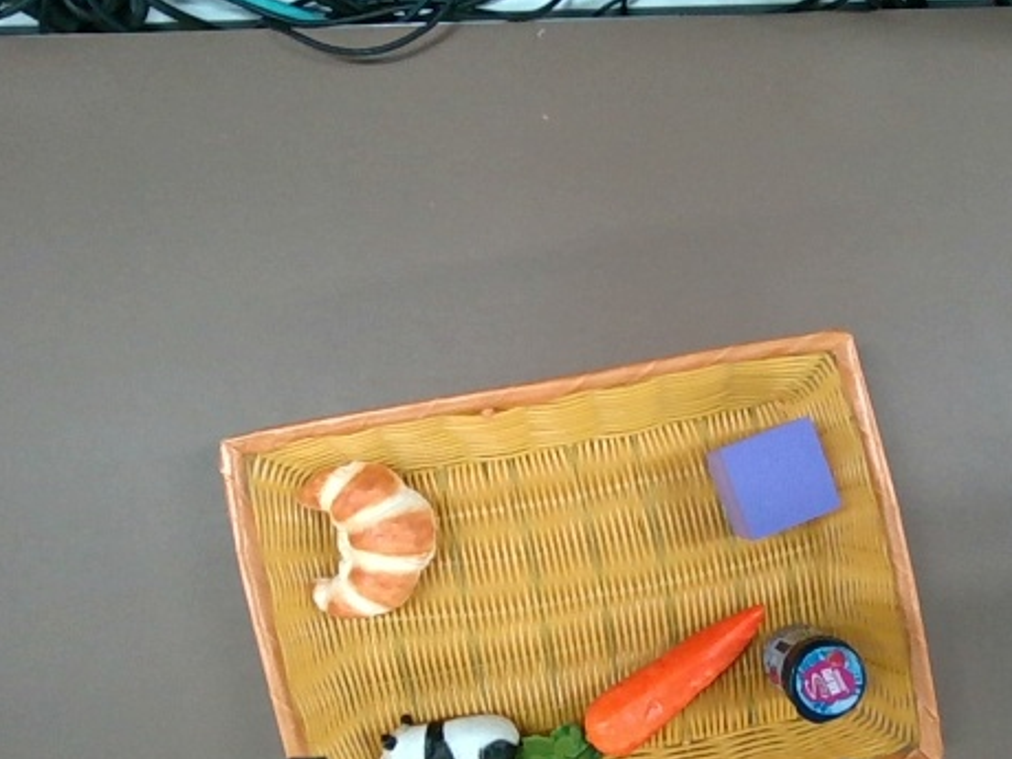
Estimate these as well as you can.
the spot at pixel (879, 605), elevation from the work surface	4.4cm
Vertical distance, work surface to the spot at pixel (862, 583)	3.2cm
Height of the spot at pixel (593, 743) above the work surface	3.8cm
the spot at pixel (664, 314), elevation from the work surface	0.0cm
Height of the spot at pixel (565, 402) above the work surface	5.0cm
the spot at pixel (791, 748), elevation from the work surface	2.4cm
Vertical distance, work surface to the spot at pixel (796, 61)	0.0cm
